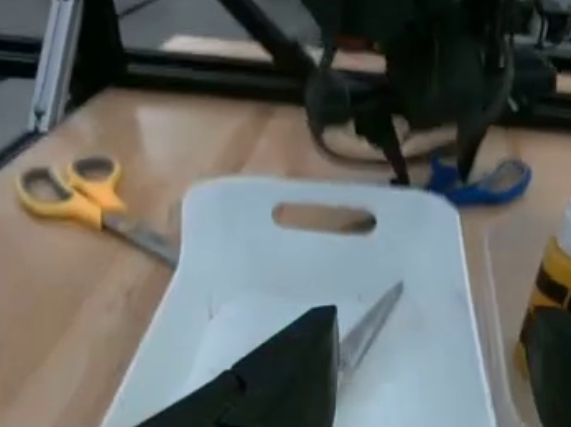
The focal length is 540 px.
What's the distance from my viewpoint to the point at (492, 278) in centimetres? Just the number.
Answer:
33.7
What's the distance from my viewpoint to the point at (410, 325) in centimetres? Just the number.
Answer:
28.8
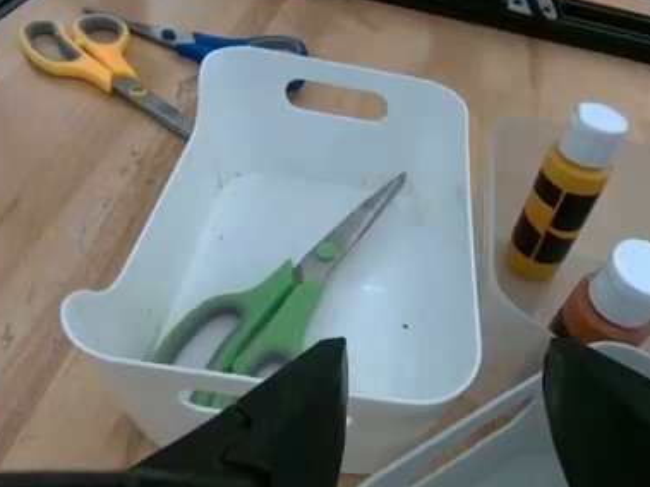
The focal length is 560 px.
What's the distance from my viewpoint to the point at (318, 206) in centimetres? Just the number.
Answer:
33.3
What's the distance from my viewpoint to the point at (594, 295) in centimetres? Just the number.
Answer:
19.9
